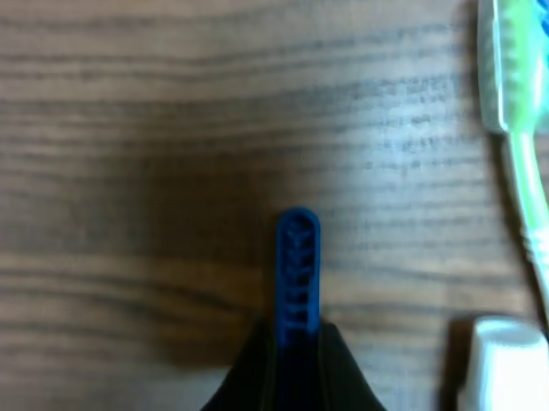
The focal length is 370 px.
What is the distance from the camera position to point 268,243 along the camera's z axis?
0.320 ft

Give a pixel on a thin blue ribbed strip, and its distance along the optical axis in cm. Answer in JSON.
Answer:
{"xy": [299, 268], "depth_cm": 9.0}

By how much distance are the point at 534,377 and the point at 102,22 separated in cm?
13.2

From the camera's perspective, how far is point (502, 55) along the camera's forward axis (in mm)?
79

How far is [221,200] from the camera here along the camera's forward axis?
0.10m

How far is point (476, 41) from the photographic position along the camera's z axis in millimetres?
89

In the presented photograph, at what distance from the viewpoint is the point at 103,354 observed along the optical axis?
103 millimetres

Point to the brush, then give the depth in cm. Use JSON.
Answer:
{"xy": [530, 171], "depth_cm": 8.2}

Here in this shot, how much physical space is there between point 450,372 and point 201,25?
112 mm

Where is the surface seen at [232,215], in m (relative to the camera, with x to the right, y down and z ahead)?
(-0.011, 0.003, 0.097)

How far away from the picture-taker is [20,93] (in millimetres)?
98

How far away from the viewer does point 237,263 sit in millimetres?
98

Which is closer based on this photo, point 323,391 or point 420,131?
point 323,391

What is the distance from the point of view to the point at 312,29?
0.301 ft

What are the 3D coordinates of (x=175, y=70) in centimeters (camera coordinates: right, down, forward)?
(-2.5, -3.4, 9.5)

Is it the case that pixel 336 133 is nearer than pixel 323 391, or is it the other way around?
pixel 323 391

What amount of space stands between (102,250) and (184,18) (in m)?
0.06
